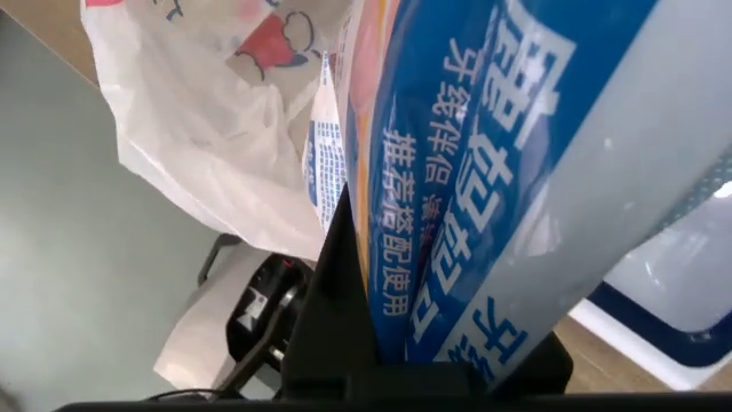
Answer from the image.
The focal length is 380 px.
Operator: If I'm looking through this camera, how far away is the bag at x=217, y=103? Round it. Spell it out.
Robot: twenty-one centimetres
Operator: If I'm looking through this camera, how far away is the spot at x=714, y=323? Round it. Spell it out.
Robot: fifteen centimetres
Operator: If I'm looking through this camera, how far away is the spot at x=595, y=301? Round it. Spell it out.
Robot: sixteen centimetres
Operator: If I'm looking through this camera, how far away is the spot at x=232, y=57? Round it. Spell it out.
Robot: twenty-three centimetres
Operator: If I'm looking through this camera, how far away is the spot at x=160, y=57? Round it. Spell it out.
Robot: eighteen centimetres
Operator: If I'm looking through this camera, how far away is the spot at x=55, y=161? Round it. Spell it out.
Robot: one hundred twenty-six centimetres
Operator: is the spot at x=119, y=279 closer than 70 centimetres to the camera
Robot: no
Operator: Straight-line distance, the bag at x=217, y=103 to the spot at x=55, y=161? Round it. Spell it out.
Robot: one hundred forty-three centimetres
